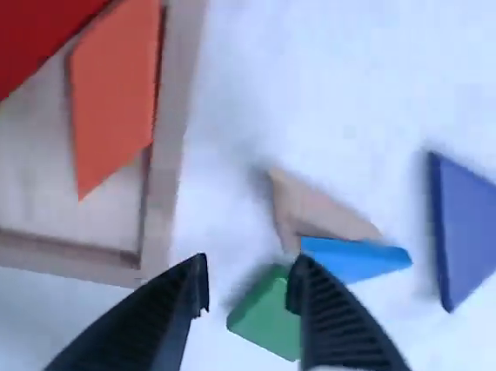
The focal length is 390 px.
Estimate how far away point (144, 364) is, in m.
0.084
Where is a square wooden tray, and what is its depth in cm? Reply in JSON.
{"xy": [11, 212], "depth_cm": 14.6}
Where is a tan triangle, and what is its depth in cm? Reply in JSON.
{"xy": [305, 212], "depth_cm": 13.6}
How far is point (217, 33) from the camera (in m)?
0.114
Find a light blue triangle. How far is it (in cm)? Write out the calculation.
Location: (353, 261)
Endpoints: (354, 282), (357, 241)
Span in pixels = sqrt((357 - 354)^2 + (282 - 241)^2) = 41 px
Physical span ≈ 1.5 cm
Distance = focal length * physical span / span in pixels = 390 * 1.5 / 41 = 14.3 cm
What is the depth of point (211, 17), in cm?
11.2
